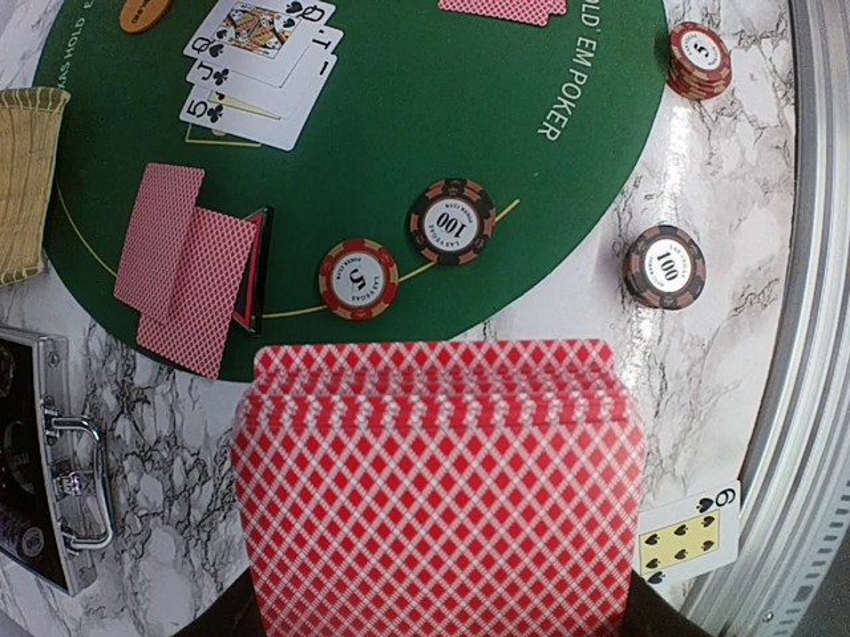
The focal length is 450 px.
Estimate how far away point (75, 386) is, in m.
0.248
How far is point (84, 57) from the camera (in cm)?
23.1
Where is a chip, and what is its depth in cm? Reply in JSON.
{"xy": [453, 218], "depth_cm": 21.4}
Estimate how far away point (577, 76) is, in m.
0.210
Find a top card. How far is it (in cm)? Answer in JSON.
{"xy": [249, 39], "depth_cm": 22.2}
